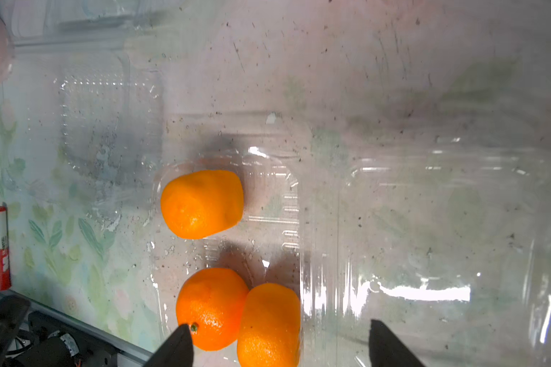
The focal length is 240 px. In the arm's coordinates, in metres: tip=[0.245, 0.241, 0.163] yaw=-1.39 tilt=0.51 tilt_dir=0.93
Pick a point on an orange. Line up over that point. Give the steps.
Orange: at (203, 199)
Where the gripper would land: (329, 233)
Error right in the picture: about -0.098 m
Error up in the picture: about 0.033 m
Picture right, in the arm's axes = (cos(yaw), sin(yaw)) = (cos(-1.39), sin(-1.39)) = (0.180, -0.984)
Picture up, in the arm's axes = (-sin(yaw), cos(yaw)) = (0.984, 0.180)
Move = error right * picture right + error up * picture up = -0.098 * (0.180, -0.984) + 0.033 * (0.984, 0.180) = (0.015, 0.102) m
Goal = tip + move = (0.245, 0.241) + (0.015, 0.102) = (0.260, 0.343) m
Length of the move = sqrt(0.015^2 + 0.102^2) = 0.103 m
Lined up before moving (within 0.02 m)? 0.103 >= 0.02, so no
